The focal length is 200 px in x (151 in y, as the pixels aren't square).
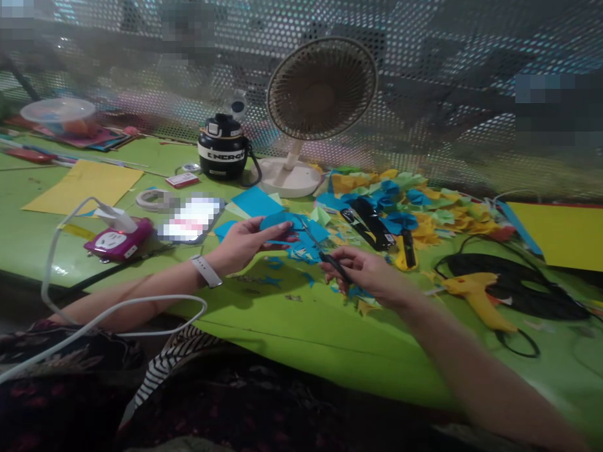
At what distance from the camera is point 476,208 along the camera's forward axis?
59.6cm

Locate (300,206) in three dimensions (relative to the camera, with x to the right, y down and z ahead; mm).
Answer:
(-8, -63, 506)

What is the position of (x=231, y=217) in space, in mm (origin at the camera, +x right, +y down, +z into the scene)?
(-151, -26, 413)

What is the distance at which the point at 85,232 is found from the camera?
0.17m

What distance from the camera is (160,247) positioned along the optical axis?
0.30m

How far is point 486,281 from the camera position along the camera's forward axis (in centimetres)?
43.7

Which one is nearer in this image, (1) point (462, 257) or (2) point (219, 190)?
(2) point (219, 190)

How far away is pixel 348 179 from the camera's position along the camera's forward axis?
0.60 meters

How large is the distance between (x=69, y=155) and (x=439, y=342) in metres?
0.84

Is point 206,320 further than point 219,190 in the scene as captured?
No

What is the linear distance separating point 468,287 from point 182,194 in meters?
0.60

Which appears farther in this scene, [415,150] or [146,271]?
[415,150]

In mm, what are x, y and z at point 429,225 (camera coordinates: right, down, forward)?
(277, 0, 543)

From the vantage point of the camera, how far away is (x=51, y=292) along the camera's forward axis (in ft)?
0.66

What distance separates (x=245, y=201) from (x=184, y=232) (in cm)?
16.8

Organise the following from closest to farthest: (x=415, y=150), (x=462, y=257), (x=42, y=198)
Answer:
(x=42, y=198), (x=462, y=257), (x=415, y=150)

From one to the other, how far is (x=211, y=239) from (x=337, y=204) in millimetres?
330

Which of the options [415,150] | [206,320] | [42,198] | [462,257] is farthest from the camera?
[415,150]

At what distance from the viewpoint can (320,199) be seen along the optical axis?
1.773 feet

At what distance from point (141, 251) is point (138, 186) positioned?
23.6cm

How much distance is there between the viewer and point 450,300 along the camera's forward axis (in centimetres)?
41.8

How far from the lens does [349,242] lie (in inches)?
17.83

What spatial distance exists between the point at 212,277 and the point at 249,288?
0.09m
